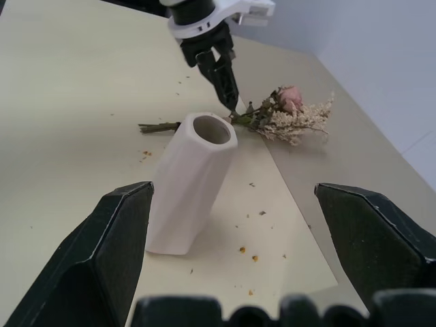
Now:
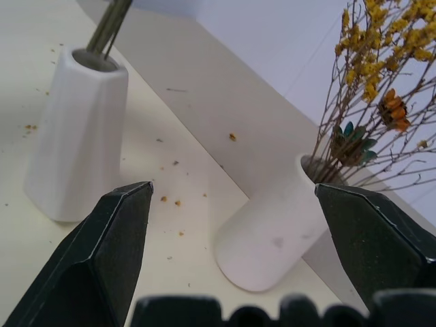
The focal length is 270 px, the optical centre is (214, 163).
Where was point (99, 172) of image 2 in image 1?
[190, 222]
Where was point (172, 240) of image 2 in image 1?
[240, 297]
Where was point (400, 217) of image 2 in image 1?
on the gripper
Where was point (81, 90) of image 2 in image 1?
[192, 155]
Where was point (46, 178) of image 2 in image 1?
hidden
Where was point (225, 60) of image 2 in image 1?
[339, 104]
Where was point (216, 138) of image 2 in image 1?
[311, 192]
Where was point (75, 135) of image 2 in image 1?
[179, 189]
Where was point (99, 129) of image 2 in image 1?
[199, 189]
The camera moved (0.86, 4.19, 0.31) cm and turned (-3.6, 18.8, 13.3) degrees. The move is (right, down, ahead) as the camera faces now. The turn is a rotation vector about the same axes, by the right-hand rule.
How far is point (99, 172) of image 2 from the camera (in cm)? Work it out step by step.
Same point in image 1: (190, 222)
Lens distortion: small
Corrected for the turn = (190, 222) rotated by (3.6, -18.8, -13.3) degrees = (110, 223)
Parallax in y = 223 − 172 = 51 px
Pixels from centre = 223 − 163 = 60 px
Depth = (focal length × move down − pixels from centre × move ahead) ÷ parallax = (270 × 4.19 − 60 × 0.31) ÷ 51 = (1131.3 − 18.6) ÷ 51 = 1112.7 ÷ 51 = 21.8 cm
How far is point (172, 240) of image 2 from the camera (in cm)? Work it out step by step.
Same point in image 1: (240, 297)
Lens distortion: small
Corrected for the turn = (240, 297) rotated by (3.6, -18.8, -13.3) degrees = (180, 278)
Parallax in y = 278 − 240 = 38 px
Pixels from centre = 278 − 163 = 115 px
Depth = (focal length × move down − pixels from centre × move ahead) ÷ parallax = (270 × 4.19 − 115 × 0.31) ÷ 38 = (1131.3 − 35.65) ÷ 38 = 1095.65 ÷ 38 = 28.8 cm
